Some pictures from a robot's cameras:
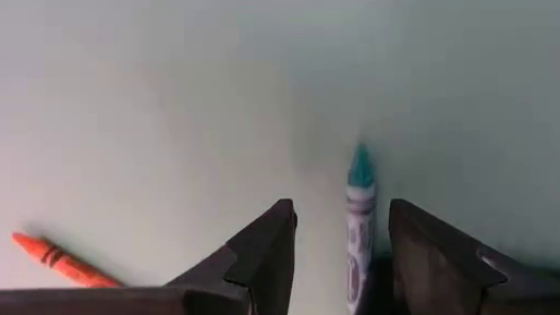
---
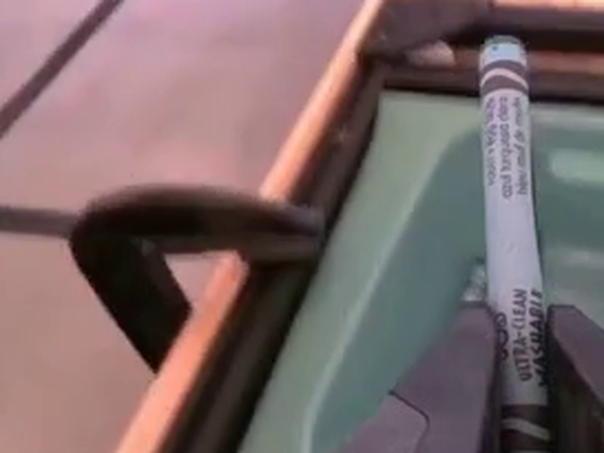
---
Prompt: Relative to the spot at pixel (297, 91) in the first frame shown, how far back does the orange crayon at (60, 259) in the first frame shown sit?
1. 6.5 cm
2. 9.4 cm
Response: 2. 9.4 cm

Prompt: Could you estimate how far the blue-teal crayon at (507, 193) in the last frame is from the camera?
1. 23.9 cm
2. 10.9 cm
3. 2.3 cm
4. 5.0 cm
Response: 2. 10.9 cm

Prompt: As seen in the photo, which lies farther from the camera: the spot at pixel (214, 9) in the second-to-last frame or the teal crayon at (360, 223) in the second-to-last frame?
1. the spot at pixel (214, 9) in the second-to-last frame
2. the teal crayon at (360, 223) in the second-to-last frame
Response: 2. the teal crayon at (360, 223) in the second-to-last frame

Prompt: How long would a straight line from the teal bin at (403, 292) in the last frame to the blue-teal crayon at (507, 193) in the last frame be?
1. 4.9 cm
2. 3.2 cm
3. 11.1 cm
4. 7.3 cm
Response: 3. 11.1 cm

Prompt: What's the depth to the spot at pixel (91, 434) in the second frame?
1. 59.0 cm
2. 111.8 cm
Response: 2. 111.8 cm

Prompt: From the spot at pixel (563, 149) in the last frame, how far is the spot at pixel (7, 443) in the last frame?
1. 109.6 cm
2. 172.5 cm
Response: 1. 109.6 cm

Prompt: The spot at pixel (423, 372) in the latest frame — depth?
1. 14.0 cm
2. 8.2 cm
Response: 2. 8.2 cm

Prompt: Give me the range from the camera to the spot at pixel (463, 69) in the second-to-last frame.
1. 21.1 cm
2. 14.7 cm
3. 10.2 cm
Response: 3. 10.2 cm

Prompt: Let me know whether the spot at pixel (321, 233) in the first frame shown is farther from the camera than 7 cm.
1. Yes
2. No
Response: 1. Yes

